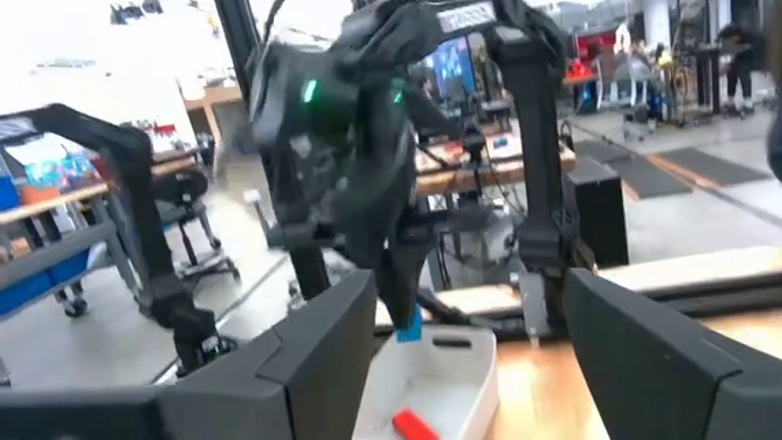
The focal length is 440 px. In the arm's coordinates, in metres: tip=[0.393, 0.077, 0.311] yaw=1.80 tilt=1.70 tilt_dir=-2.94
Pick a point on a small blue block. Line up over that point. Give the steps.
Small blue block: at (408, 329)
Going straight down, the gripper lands: below the picture
Error right in the picture ~ -0.071 m
Error up in the picture ~ 0.288 m
Picture right, in the arm's axes = (cos(yaw), sin(yaw)) = (cos(1.80), sin(1.80)) = (-0.227, 0.974)
Picture up, in the arm's axes = (-sin(yaw), cos(yaw)) = (-0.974, -0.227)
Move = error right * picture right + error up * picture up = -0.071 * (-0.227, 0.974) + 0.288 * (-0.974, -0.227) = (-0.264, -0.135) m
New position = tip + move = (0.393, 0.077) + (-0.264, -0.135) = (0.129, -0.058) m
Length of the move = sqrt((-0.264)**2 + (-0.135)**2) = 0.297 m
Lined up already (within 0.02 m)? 0.297 >= 0.02, so no
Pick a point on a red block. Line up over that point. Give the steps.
Red block: at (415, 428)
Going straight down, the gripper lands: below the picture
Error right in the picture ~ -0.097 m
Error up in the picture ~ 0.321 m
Picture right, in the arm's axes = (cos(yaw), sin(yaw)) = (cos(1.80), sin(1.80)) = (-0.227, 0.974)
Picture up, in the arm's axes = (-sin(yaw), cos(yaw)) = (-0.974, -0.227)
Move = error right * picture right + error up * picture up = -0.097 * (-0.227, 0.974) + 0.321 * (-0.974, -0.227) = (-0.291, -0.167) m
New position = tip + move = (0.393, 0.077) + (-0.291, -0.167) = (0.102, -0.090) m
Length of the move = sqrt((-0.291)**2 + (-0.167)**2) = 0.336 m
Lined up already (within 0.02 m)? 0.336 >= 0.02, so no
